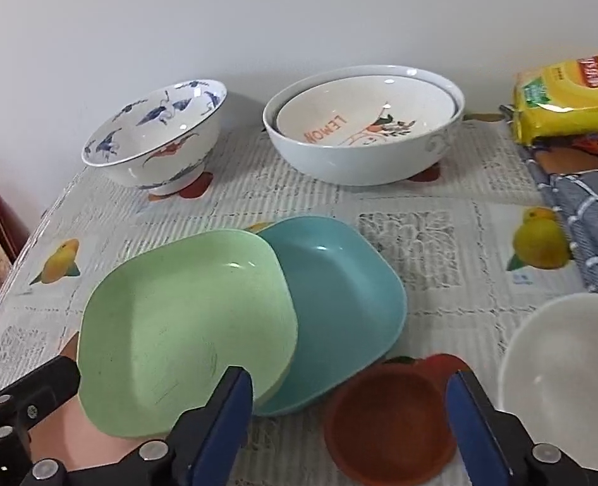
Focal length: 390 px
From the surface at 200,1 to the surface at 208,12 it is 20 mm.
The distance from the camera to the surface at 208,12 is 412 mm.
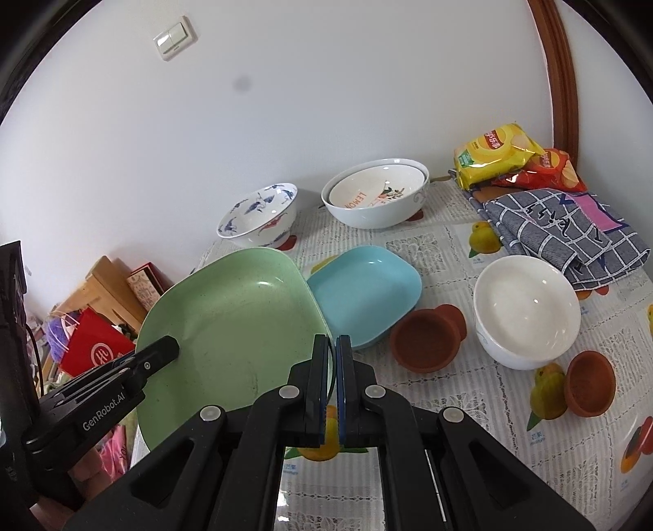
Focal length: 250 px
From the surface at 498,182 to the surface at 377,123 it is 268 mm.
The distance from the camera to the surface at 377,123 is 438 mm.
